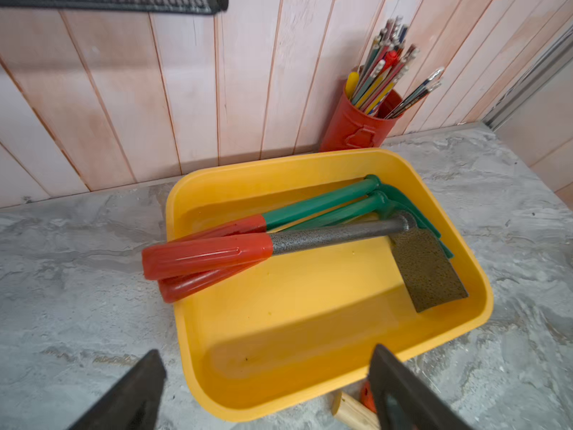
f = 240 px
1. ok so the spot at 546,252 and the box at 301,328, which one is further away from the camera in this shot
spot at 546,252
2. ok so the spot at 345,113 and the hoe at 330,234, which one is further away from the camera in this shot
spot at 345,113
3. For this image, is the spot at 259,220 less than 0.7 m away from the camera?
yep
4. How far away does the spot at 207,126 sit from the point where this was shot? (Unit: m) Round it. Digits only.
0.35
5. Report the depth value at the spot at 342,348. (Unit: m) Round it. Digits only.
0.29
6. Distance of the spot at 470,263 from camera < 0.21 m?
nope
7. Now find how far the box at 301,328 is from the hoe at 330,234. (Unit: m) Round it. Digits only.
0.11
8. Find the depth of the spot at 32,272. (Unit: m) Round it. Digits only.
0.26
